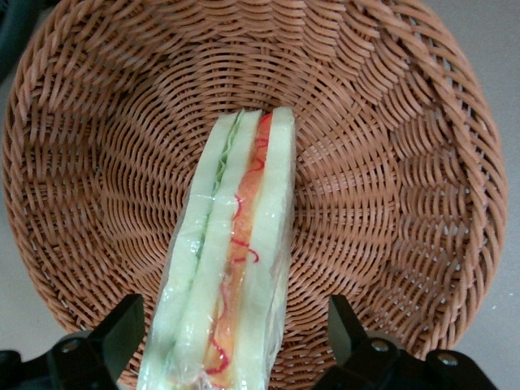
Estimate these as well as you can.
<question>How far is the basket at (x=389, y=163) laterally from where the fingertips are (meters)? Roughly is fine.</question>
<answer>My estimate is 0.09 m right.</answer>
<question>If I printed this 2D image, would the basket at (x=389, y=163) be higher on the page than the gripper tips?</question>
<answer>Yes.</answer>
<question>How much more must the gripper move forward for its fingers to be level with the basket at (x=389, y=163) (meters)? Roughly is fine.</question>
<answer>I'd say 0.04 m.</answer>
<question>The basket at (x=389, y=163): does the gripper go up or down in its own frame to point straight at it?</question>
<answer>Shift up.</answer>
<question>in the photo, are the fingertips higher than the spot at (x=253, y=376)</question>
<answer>Yes.</answer>
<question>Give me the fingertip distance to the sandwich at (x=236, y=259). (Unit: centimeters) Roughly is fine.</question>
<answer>About 3 cm from the sandwich at (x=236, y=259).</answer>
